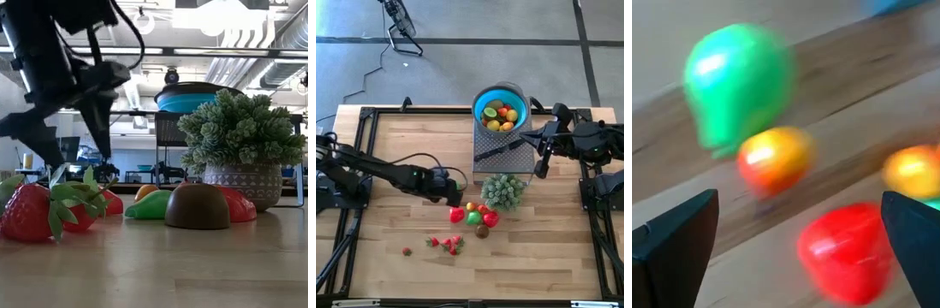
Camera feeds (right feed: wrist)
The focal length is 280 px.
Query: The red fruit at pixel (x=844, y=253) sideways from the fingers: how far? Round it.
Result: Centering the tool tip on the red fruit at pixel (x=844, y=253) calls for a sideways translation of 3 centimeters right.
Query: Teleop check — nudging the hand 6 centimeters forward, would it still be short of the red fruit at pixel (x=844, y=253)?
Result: no
